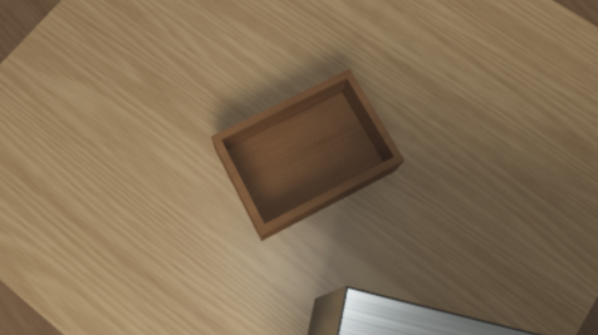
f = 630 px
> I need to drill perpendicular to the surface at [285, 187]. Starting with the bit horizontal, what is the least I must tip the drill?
90°.
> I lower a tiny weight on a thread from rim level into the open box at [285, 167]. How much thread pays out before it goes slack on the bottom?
2.3 cm.
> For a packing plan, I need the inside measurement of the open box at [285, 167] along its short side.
4.9 cm.
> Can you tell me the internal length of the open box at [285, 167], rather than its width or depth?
7.5 cm.
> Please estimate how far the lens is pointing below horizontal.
77°.
